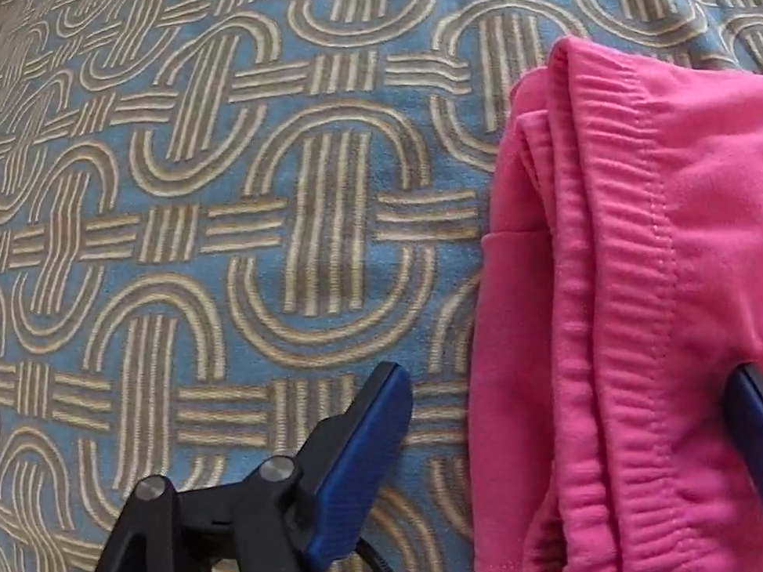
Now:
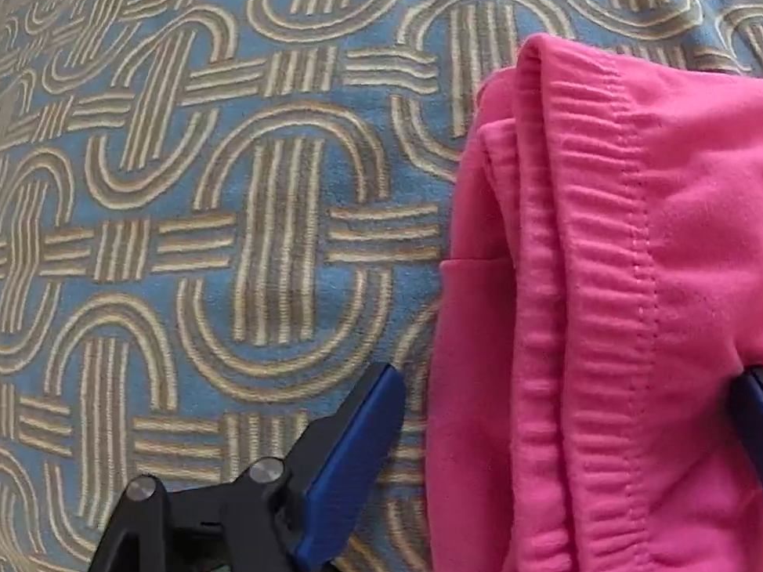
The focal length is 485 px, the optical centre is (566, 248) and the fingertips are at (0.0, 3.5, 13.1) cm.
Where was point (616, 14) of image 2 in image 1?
[629, 24]
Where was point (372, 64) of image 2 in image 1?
[410, 67]
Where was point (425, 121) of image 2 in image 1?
[461, 119]
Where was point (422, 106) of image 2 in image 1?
[457, 105]
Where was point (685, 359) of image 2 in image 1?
[702, 308]
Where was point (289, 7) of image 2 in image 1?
[329, 15]
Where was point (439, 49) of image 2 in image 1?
[470, 56]
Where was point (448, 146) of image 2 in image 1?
[482, 140]
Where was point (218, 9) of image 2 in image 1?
[260, 16]
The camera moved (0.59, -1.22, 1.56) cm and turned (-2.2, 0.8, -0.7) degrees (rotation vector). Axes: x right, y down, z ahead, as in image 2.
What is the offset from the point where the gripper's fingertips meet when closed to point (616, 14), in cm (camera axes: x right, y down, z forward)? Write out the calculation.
In image 1: (629, 24)
Lens distortion: noticeable, but triangulation still works here
With the camera's turn undone = (629, 24) rotated by (2.2, -0.8, 0.7) degrees = (626, 2)
Parallax in y = 2 − 14 = -12 px
Pixels from centre = 2 − 248 = -246 px
Depth = (focal length × move down − pixels from centre × move ahead) / parallax = (485 × (-1.22) − (-246) × 1.56) / (-12) = (-591.7 − (-383.76)) / (-12) = -207.94 / (-12) = 17.3 cm
Right of the camera ≈ 2.0 cm
Down from the camera ≈ -9.1 cm
From the fingertips = (right, down, depth) − fingertips = (2.0, -9.1, 17.3) − (0.0, 3.5, 13.1) = (2.0, -12.6, 4.2) cm
Would the fingertips close on that exact spot? no
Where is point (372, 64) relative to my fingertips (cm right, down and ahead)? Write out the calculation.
In image 1: (410, 67)
Lens distortion: too large to triangulate
Depth by eye ≈ 14.3 cm
Right of the camera ≈ -6.4 cm
Down from the camera ≈ -6.1 cm
From the fingertips = (right, down, depth) − fingertips = (-6.4, -6.1, 14.3) − (0.0, 3.5, 13.1) = (-6.4, -9.6, 1.2) cm
Would the fingertips close on that exact spot? no
